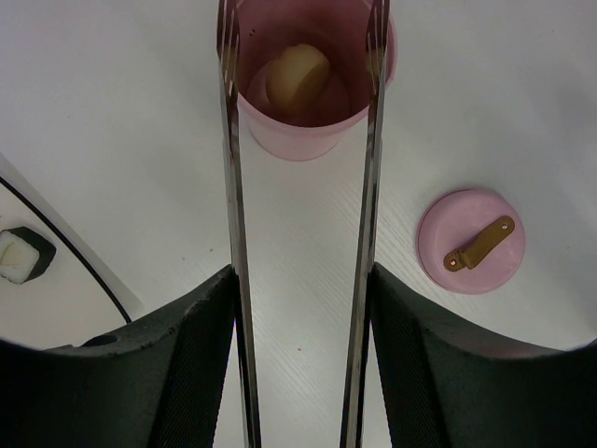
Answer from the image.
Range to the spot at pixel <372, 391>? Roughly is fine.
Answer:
39cm
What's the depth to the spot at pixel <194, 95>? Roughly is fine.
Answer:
36cm
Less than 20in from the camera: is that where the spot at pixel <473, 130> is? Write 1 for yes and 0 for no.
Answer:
1
